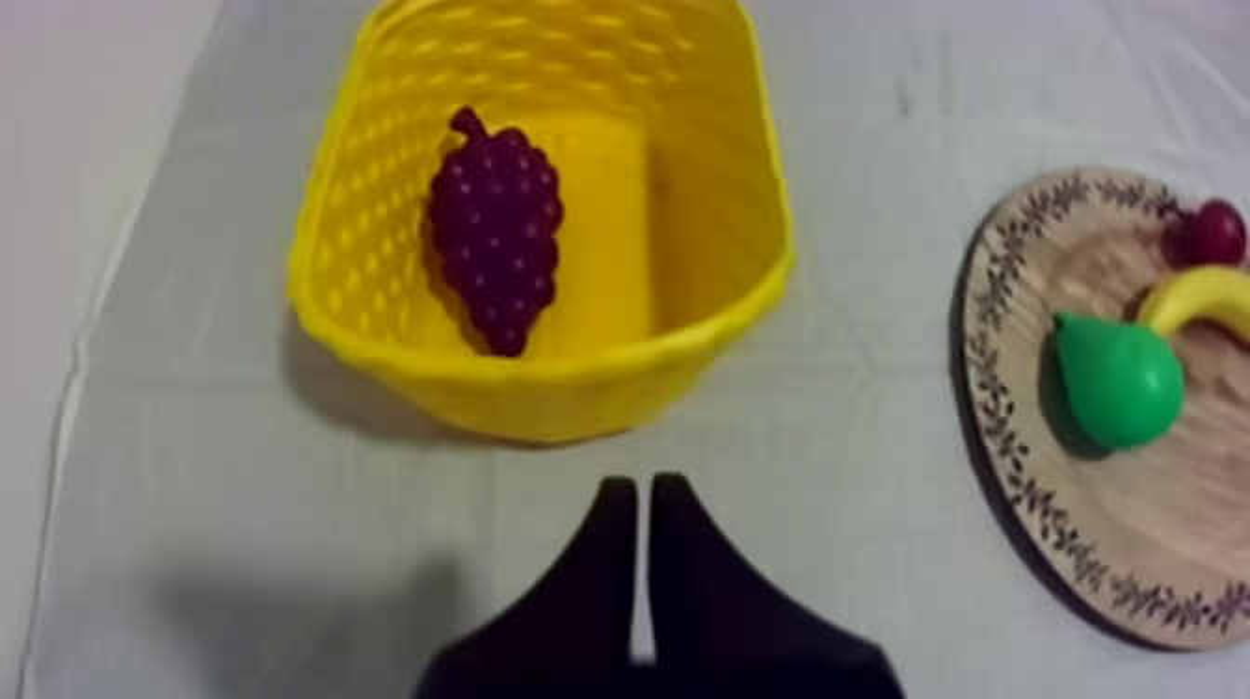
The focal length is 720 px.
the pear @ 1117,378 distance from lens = 11.7 inches
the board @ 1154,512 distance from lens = 12.5 inches
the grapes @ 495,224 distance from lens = 13.2 inches
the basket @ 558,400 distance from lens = 10.1 inches
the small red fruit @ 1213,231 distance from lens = 13.8 inches
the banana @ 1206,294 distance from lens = 13.4 inches
